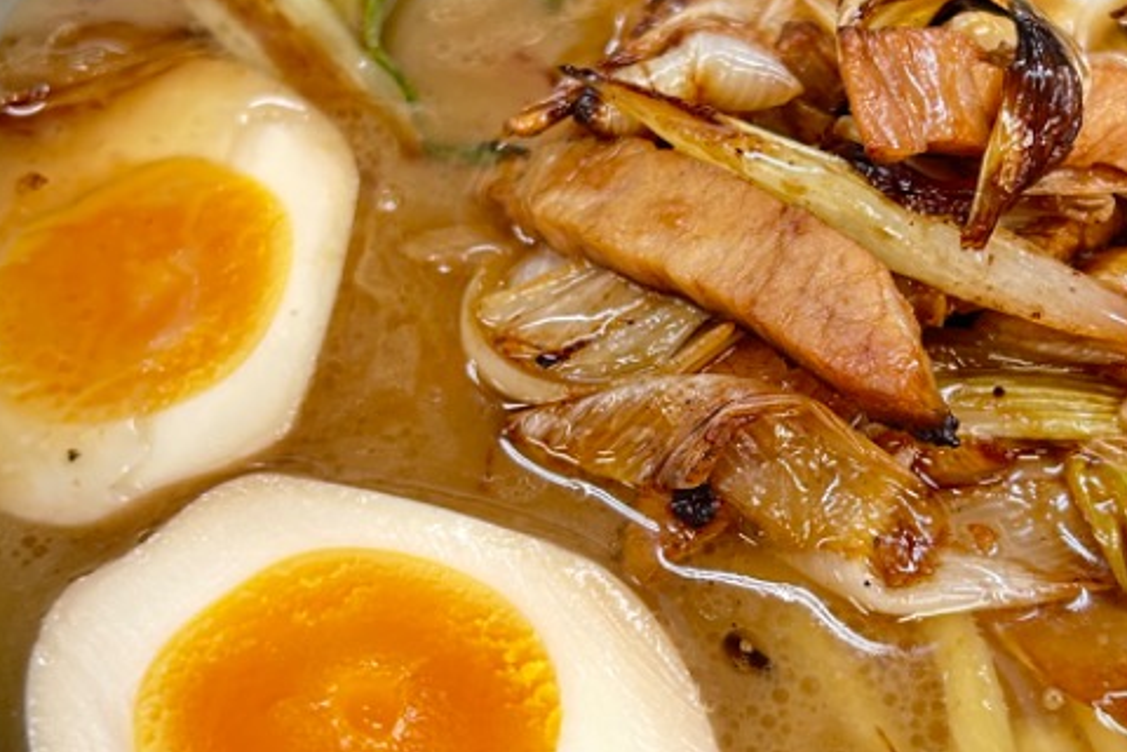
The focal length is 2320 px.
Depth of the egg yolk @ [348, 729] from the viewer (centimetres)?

17.4 centimetres

